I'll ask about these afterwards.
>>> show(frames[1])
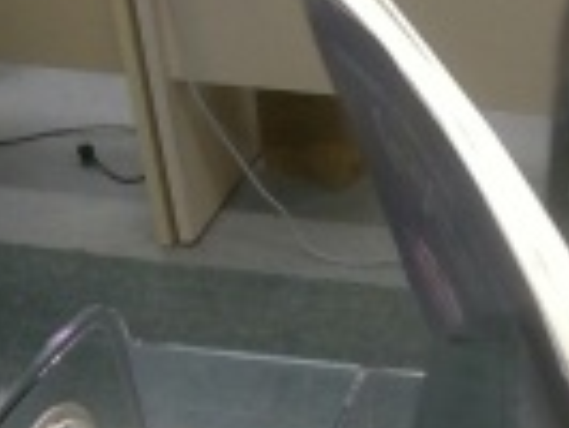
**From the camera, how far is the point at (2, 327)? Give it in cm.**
164

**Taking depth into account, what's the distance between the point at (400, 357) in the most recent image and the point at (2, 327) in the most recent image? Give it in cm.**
64

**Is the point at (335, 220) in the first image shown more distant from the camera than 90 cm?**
yes

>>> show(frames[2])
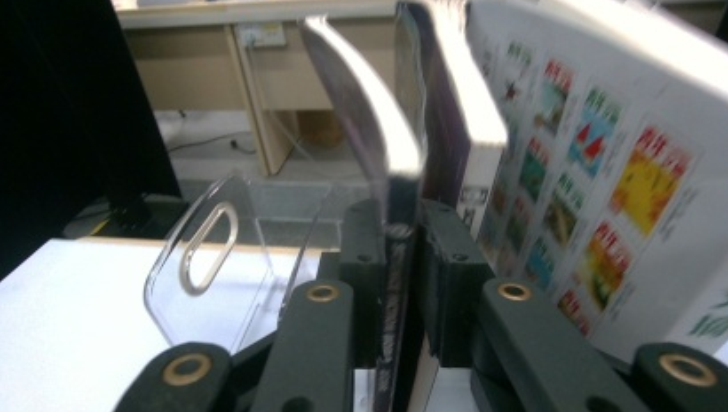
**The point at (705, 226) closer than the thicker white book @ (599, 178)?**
yes

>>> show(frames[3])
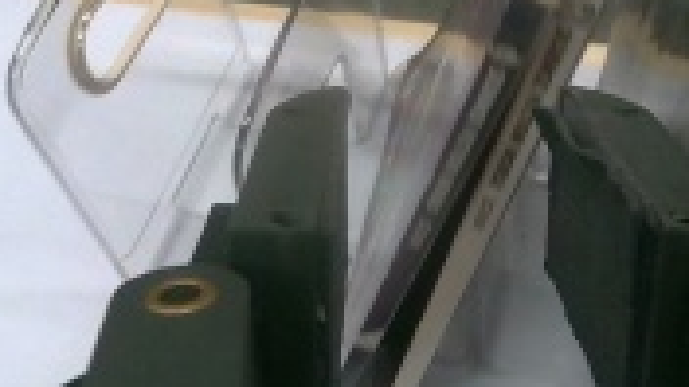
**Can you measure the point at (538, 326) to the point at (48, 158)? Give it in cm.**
20

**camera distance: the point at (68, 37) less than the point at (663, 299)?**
no

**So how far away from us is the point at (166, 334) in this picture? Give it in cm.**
7

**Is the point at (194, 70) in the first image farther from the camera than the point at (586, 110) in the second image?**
yes

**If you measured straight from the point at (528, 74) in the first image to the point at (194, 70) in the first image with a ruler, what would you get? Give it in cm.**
56

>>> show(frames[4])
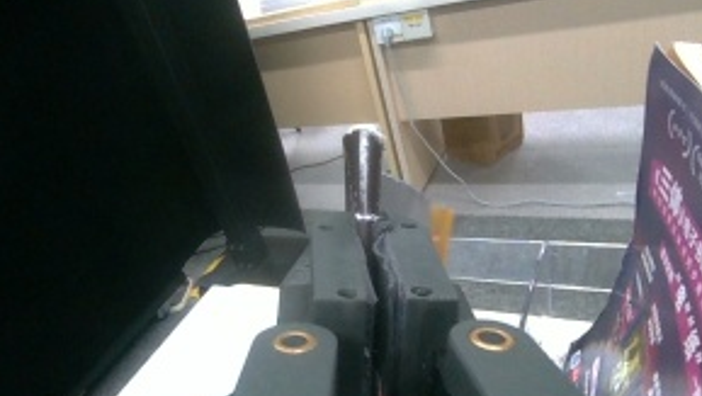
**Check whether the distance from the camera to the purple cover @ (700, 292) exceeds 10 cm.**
yes

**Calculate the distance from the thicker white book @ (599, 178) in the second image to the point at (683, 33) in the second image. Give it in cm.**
6

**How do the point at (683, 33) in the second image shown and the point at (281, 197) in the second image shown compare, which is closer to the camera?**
point at (683, 33) in the second image shown

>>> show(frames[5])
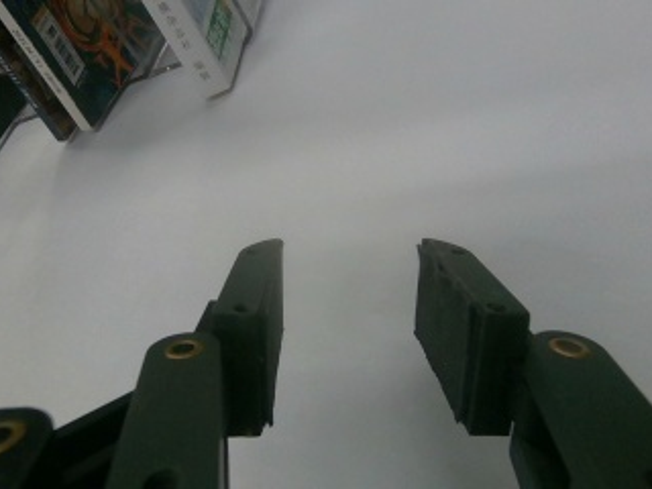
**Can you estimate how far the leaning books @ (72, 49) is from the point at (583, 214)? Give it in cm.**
27

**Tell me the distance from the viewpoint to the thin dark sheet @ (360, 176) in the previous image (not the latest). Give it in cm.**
12

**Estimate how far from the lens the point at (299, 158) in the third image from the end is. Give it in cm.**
9

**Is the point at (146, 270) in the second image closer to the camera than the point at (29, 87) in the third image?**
no

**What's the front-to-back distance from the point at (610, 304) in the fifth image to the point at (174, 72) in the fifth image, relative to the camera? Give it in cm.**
17

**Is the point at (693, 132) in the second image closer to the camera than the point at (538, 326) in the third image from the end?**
yes

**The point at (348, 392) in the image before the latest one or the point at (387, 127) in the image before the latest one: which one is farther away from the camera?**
point at (387, 127) in the image before the latest one

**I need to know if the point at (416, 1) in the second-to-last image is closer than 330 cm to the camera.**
yes

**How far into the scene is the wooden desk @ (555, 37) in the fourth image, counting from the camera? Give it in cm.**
144

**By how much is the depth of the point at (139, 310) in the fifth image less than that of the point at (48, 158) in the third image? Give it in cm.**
13

